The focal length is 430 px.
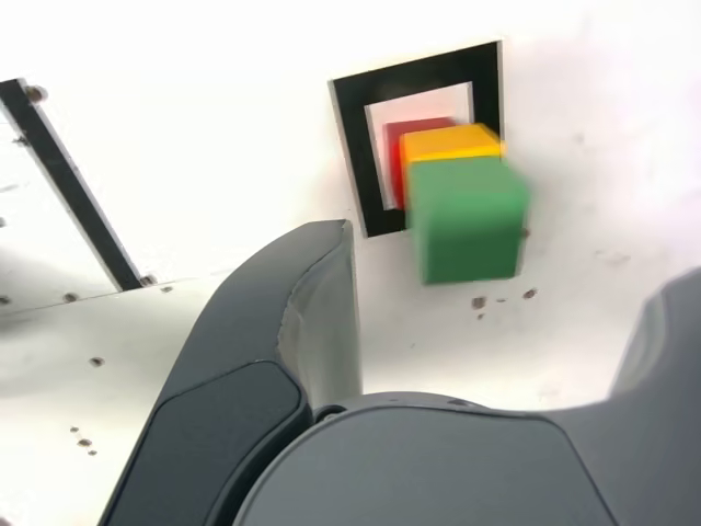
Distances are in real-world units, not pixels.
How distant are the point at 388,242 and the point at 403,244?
0.01 meters

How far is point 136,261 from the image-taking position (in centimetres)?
30.8

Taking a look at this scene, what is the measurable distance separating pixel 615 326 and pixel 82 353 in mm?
442

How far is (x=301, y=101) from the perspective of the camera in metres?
0.25

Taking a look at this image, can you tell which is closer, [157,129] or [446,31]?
[446,31]

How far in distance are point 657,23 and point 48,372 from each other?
501mm

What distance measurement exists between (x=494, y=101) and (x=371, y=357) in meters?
0.22

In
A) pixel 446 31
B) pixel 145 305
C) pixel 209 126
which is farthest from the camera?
pixel 145 305

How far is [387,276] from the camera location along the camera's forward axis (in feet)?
1.05

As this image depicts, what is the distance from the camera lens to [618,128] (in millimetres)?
265

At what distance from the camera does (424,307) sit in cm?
33.6

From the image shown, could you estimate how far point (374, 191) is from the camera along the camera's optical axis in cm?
28.4

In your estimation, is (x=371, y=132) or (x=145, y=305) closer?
(x=371, y=132)

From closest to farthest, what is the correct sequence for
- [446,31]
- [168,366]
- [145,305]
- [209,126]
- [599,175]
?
[446,31] → [209,126] → [599,175] → [145,305] → [168,366]

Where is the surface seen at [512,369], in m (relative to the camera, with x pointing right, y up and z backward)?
(0.144, -0.093, -0.373)

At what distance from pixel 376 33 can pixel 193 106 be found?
11.4 cm

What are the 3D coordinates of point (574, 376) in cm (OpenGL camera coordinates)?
(20.3, -10.1, -37.9)

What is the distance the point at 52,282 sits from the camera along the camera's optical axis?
31.6 centimetres

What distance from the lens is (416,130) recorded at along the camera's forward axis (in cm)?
26.2

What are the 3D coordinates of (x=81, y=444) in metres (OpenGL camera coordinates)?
(-0.262, -0.178, -0.418)

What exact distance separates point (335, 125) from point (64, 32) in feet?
0.51

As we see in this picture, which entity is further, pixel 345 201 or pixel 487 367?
pixel 487 367

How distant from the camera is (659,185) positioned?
0.938 ft
